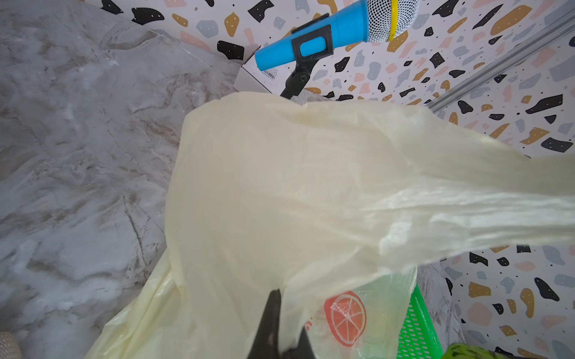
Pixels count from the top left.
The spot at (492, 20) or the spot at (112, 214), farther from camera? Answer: the spot at (492, 20)
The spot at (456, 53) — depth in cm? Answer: around 53 cm
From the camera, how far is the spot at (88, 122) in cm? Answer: around 27 cm
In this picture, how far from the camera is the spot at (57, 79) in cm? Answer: around 26 cm
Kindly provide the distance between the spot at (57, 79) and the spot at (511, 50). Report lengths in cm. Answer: around 98 cm
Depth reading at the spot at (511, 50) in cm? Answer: around 54 cm
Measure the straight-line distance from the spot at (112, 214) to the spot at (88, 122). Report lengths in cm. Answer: around 12 cm
